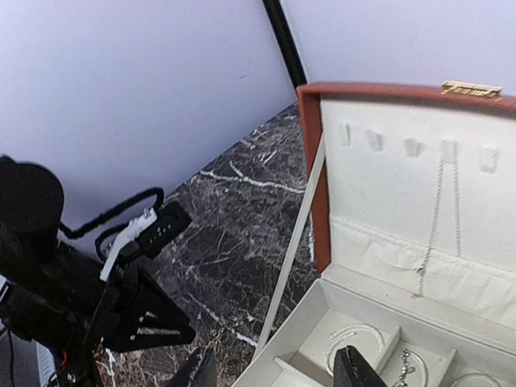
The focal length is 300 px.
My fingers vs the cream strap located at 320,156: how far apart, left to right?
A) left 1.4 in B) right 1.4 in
B) right 1.4 in

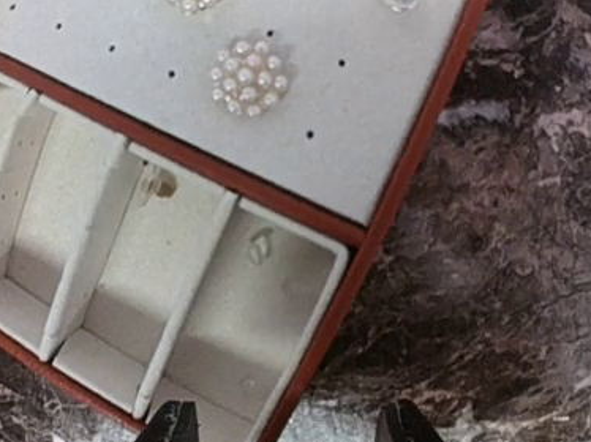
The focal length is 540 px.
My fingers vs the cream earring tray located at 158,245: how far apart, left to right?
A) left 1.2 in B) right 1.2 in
A) left 1.2 in

